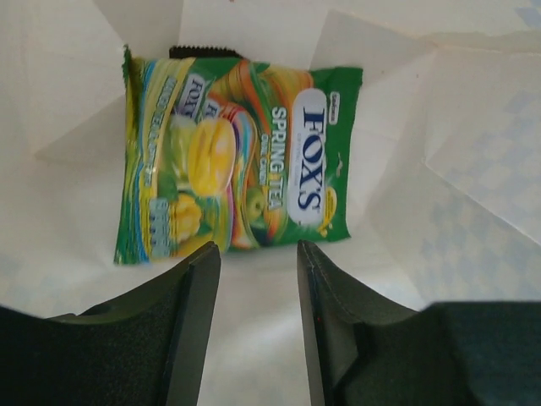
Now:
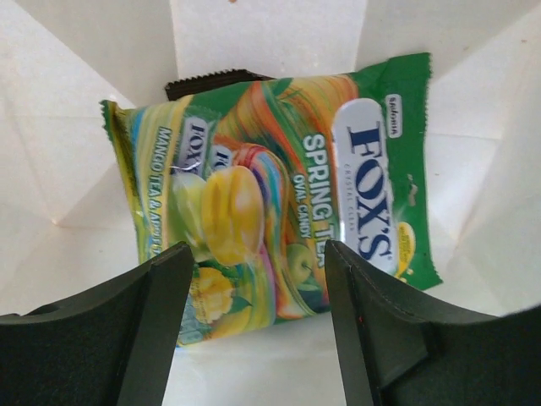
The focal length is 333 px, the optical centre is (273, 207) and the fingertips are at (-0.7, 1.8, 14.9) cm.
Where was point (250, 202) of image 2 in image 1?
[226, 149]
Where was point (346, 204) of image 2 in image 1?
[294, 164]
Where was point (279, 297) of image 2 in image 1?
[235, 229]
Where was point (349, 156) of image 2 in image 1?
[301, 129]
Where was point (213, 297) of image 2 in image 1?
[185, 220]
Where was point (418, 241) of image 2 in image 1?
[338, 204]
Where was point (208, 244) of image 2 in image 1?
[188, 176]
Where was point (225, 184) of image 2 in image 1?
[210, 131]
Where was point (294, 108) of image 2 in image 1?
[268, 85]
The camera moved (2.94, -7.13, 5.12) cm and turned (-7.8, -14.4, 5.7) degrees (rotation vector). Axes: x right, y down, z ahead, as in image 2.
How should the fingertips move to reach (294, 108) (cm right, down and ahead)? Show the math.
Match in image 1: (268, 85)
Lens distortion: small
With the camera's turn undone = (268, 85) rotated by (7.8, 14.4, -5.7) degrees = (340, 23)
Shift in y = 23 − 108 = -85 px
Pixels from centre = 23 − 207 = -184 px
Depth = (focal length × move down − pixels from centre × move ahead) / shift = (333 × (-7.13) − (-184) × 5.12) / (-85) = (-2374.29 − (-942.08)) / (-85) = -1432.21 / (-85) = 16.8 cm
Right of the camera = (x − centre x) × depth / focal length = (294 − 273) × 16.8 / 333 = 1.1 cm
Down from the camera = (y − centre y) × depth / focal length = (108 − 207) × 16.8 / 333 = -5.0 cm
Offset = (right, down, depth) − fingertips = (1.1, -5.0, 16.8) − (-0.7, 1.8, 14.9) = (1.8, -6.8, 1.9) cm
If I closed now, would that point be between the fingertips? no
